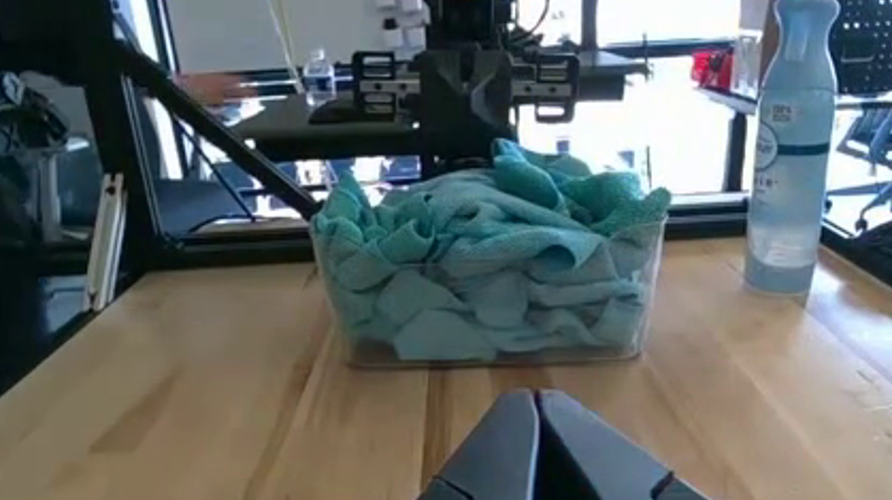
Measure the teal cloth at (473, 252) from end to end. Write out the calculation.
Actual span ≈ 23.9 cm
Opposite edges: (322, 269), (659, 233)
Apparent span = √((659 − 322)² + (269 − 233)²) = 339 px
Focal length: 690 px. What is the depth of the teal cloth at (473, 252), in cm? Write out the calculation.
Distance from the camera = focal length × actual span / apparent span = 690 × 23.9 / 339 = 48.6 cm
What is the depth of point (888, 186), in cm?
322.5
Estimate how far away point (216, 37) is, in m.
3.353
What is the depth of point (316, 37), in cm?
342.6
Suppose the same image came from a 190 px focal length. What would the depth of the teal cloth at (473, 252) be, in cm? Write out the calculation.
Distance from the camera = focal length × actual span / apparent span = 190 × 23.9 / 339 = 13.4 cm
